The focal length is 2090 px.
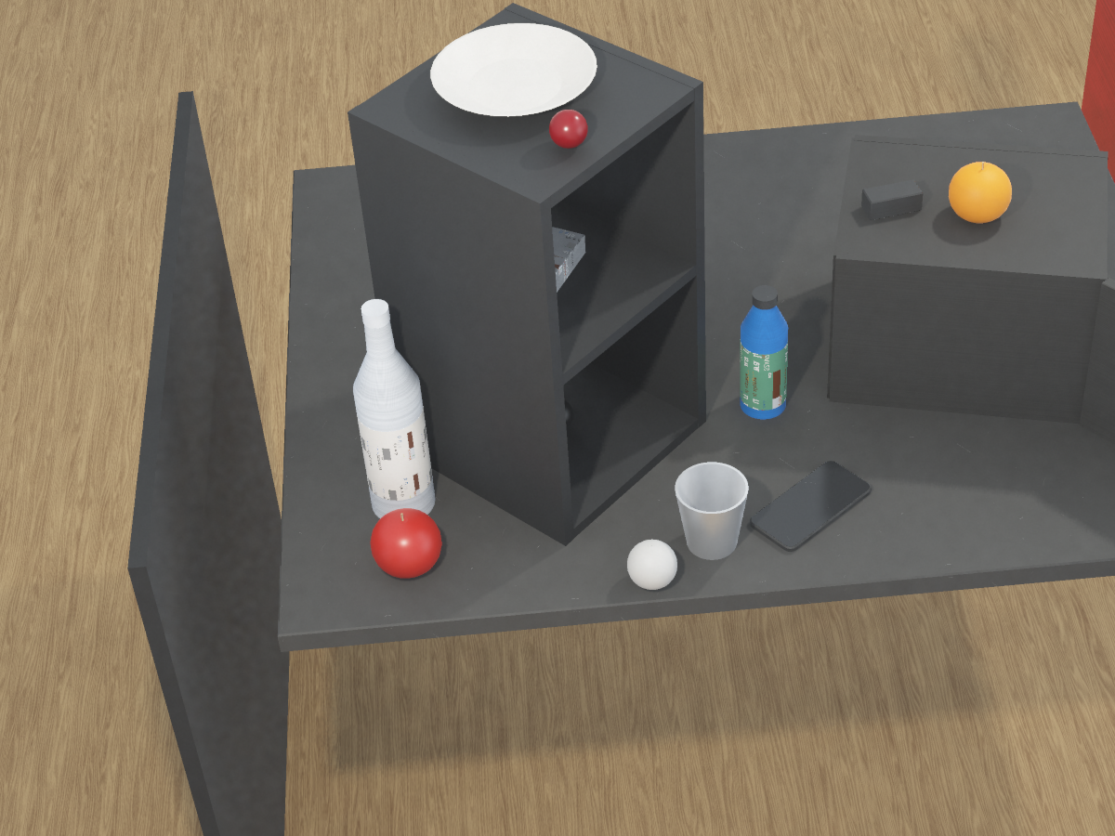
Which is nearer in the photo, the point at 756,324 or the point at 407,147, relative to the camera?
the point at 407,147

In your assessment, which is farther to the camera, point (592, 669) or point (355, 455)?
point (592, 669)

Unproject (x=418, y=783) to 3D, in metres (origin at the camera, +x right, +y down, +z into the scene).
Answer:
(-0.215, 0.565, 3.228)

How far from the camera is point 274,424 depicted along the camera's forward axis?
3.848 meters

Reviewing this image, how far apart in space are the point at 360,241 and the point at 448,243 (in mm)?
654

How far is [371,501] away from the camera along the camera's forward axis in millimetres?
2480

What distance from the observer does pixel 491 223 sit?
216.1 cm

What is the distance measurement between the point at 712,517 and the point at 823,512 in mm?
168

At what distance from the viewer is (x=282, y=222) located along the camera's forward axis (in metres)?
4.300

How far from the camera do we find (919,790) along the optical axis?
316.7cm

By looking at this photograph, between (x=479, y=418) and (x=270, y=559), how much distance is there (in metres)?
1.007

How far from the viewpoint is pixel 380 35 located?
480.1cm

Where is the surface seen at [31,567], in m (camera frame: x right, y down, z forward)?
(-0.911, 0.258, 3.615)

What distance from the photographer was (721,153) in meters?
2.972

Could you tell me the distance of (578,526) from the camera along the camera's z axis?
2428mm

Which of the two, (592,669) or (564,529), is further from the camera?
(592,669)

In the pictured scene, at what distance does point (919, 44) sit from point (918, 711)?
190.4 centimetres

